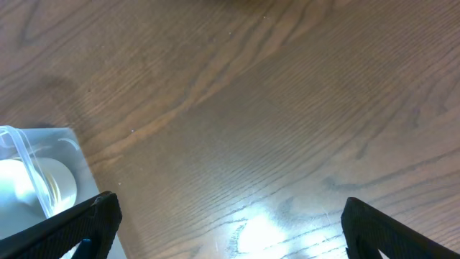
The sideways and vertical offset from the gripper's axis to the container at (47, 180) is 219 mm to the left and 101 mm down.
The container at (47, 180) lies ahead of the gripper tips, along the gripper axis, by 154 mm.
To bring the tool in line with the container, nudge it left.
